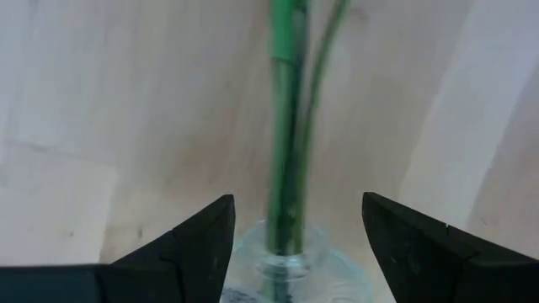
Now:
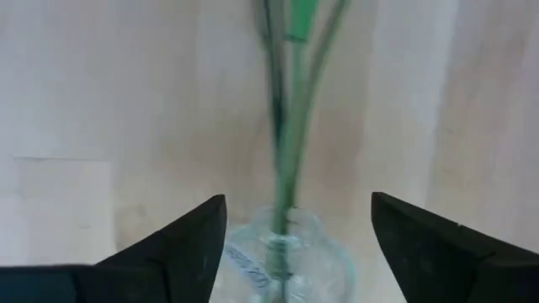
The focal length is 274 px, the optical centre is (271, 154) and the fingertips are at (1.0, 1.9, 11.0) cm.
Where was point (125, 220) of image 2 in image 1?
[116, 235]
